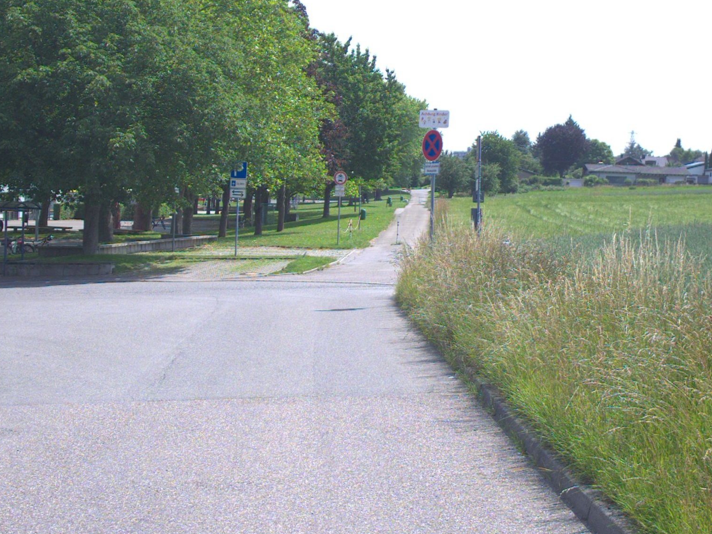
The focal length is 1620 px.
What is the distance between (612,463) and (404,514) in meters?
1.18

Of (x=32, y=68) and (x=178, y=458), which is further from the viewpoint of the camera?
(x=32, y=68)

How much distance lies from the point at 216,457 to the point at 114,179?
4139 cm

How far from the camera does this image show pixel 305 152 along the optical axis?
72.8 m

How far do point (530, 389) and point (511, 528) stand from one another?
3.53 m

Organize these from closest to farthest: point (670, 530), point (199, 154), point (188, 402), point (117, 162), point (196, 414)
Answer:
point (670, 530) → point (196, 414) → point (188, 402) → point (117, 162) → point (199, 154)

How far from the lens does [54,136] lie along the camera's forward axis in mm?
52724

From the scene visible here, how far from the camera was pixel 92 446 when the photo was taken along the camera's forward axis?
11820mm

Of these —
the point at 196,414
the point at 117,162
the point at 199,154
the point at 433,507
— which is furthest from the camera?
the point at 199,154

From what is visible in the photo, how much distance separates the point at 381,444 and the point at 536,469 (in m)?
1.64

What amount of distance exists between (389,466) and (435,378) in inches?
234

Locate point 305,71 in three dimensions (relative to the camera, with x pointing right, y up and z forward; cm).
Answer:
(-228, 886, 7382)

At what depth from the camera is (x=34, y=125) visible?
1956 inches

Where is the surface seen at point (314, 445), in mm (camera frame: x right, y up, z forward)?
(-302, -1291, 11804)

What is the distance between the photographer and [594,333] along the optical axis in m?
10.5

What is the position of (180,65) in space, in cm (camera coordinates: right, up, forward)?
(-553, 632, 5087)

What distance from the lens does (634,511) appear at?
7.84 metres

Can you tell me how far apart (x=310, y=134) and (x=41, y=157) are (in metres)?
26.2

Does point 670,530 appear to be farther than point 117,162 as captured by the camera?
No

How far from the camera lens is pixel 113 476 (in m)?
10.3

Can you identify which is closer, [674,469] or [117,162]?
[674,469]

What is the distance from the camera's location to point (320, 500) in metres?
9.32

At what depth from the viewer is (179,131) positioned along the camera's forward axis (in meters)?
52.3
